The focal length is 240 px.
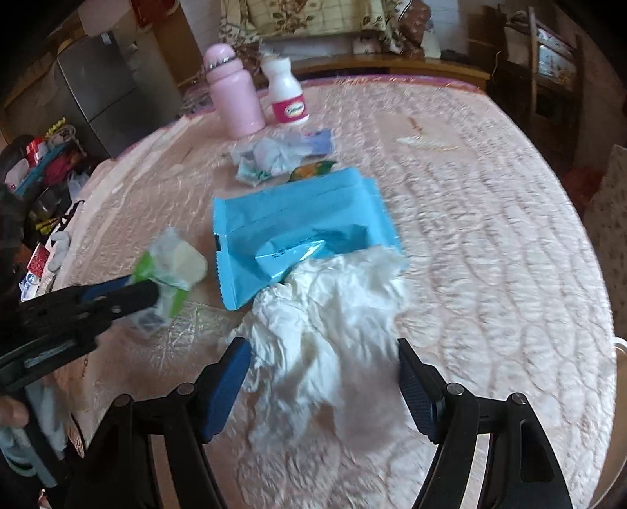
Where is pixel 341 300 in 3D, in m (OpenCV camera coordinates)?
(0.013, 0.013, 0.128)

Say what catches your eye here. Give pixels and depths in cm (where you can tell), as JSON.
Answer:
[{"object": "blue tissue pack", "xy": [306, 231], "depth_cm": 13.9}, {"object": "crumpled white tissue", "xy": [325, 313], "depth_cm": 12.6}, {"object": "grey cabinet", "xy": [106, 90]}]

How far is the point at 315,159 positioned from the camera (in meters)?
0.238

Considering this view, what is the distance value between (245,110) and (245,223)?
0.851 ft

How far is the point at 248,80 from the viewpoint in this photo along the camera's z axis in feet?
0.848

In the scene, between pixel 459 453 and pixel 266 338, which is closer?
pixel 459 453

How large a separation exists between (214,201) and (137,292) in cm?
8.7

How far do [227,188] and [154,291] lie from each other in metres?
0.152

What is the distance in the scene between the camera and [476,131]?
22.9 centimetres

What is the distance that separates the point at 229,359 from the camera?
9.5 cm

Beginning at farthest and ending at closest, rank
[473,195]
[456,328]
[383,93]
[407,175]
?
[383,93]
[407,175]
[473,195]
[456,328]

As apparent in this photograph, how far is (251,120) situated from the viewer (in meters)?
0.304

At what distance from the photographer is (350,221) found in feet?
0.445

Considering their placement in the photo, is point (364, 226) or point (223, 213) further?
point (223, 213)

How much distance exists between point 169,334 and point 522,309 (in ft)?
0.827

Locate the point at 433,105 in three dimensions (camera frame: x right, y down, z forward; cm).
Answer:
(19.0, -27.9, 28.7)

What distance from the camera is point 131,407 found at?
0.057 meters

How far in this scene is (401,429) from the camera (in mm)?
99
